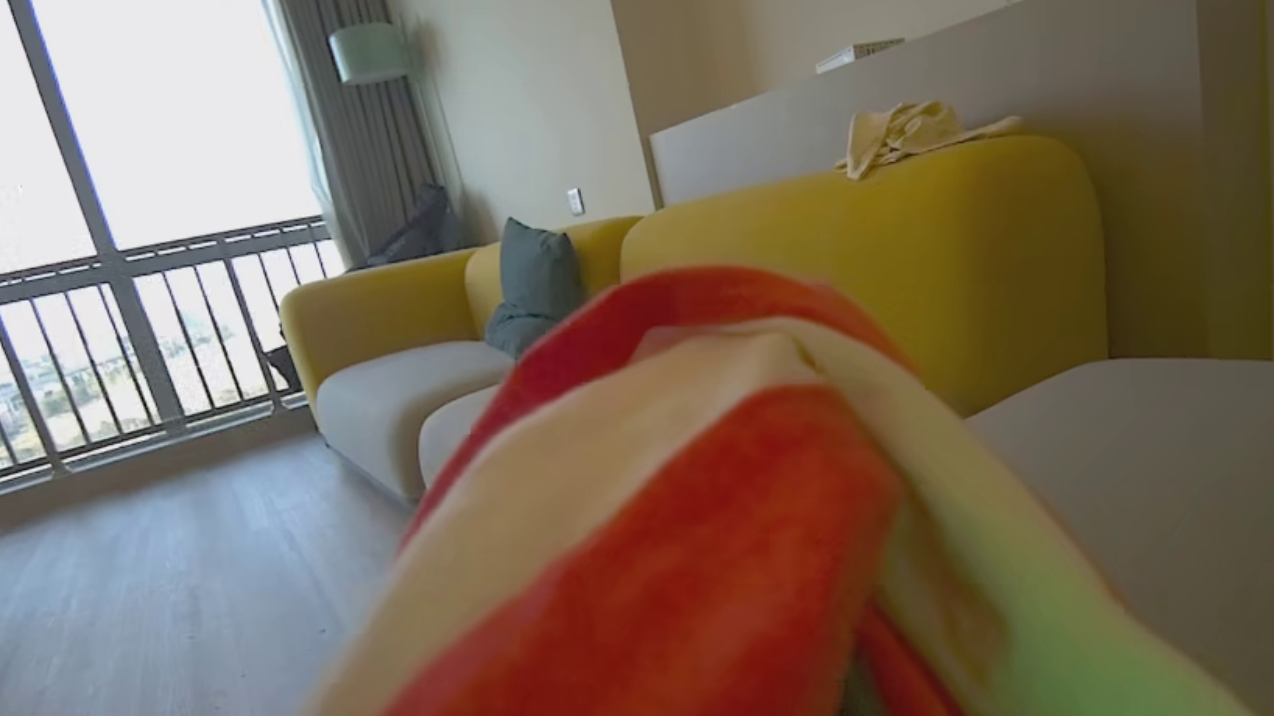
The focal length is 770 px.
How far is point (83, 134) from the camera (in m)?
2.77
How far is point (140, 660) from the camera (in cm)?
149.4
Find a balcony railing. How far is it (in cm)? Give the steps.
Location: (10, 372)
Edges: (60, 263), (101, 450)
Apparent span = sqrt((101 - 60)^2 + (450 - 263)^2) = 191 px
Actual span ≈ 71.1 cm
Depth = focal length * actual span / apparent span = 770 * 71.1 / 191 = 286.6 cm
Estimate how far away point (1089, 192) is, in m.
1.04
